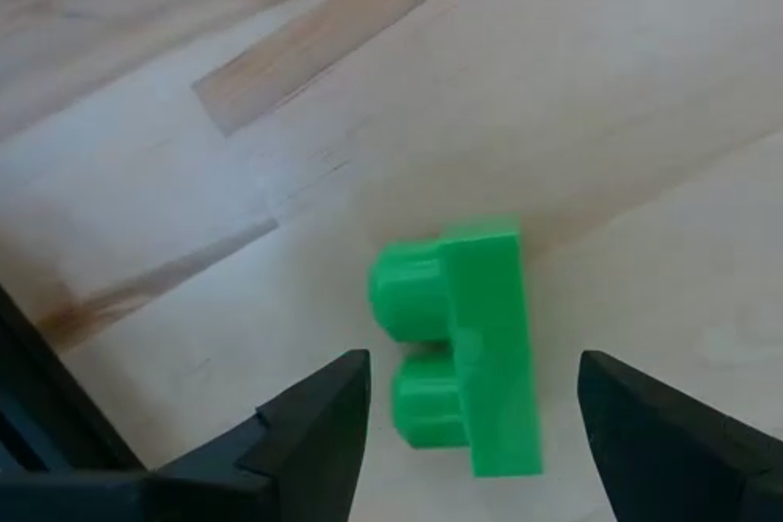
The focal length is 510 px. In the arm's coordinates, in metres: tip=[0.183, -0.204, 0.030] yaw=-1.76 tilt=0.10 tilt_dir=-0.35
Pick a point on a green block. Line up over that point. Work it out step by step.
Green block: pixel (464, 349)
Where the gripper would land: (476, 350)
Offset right in the image ≈ -0.003 m
Offset up in the image ≈ 0.000 m
Image right, in the arm's axes = (cos(yaw), sin(yaw)) = (cos(-1.76), sin(-1.76)) = (-0.188, -0.982)
Image up, in the arm's axes = (-sin(yaw), cos(yaw)) = (0.982, -0.188)
Move = offset right · image right + offset up · image up = -0.003 · (-0.188, -0.982) + 0.000 · (0.982, -0.188) = (0.001, 0.003) m
Goal = tip + move = (0.183, -0.204) + (0.001, 0.003) = (0.184, -0.201) m
Distance to move = √(0.001² + 0.003²) = 0.003 m
Lined up to begin with (within 0.02 m)? 0.003 < 0.02, so yes
